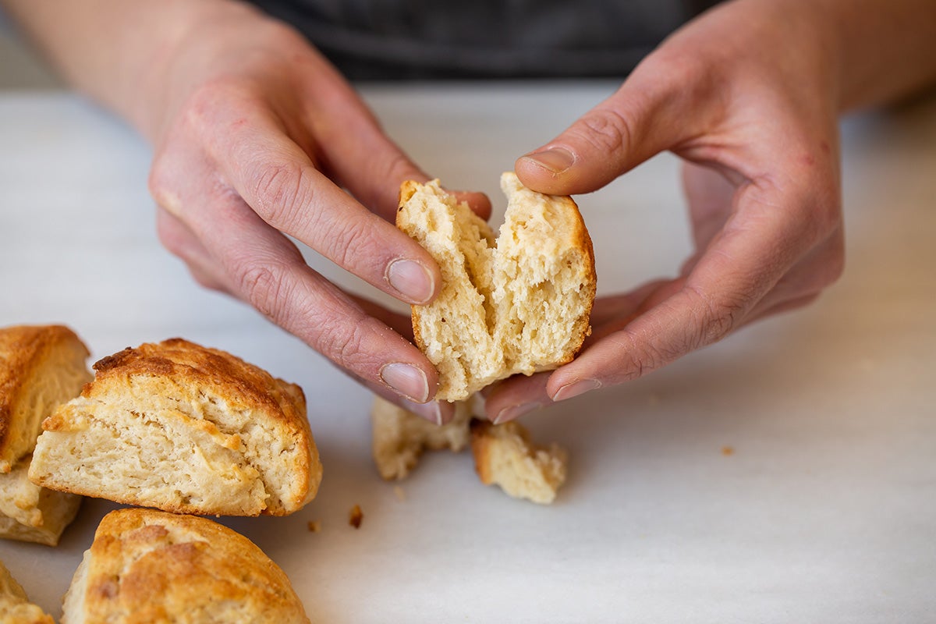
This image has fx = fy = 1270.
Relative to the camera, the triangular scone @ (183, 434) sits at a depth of 36.4cm.
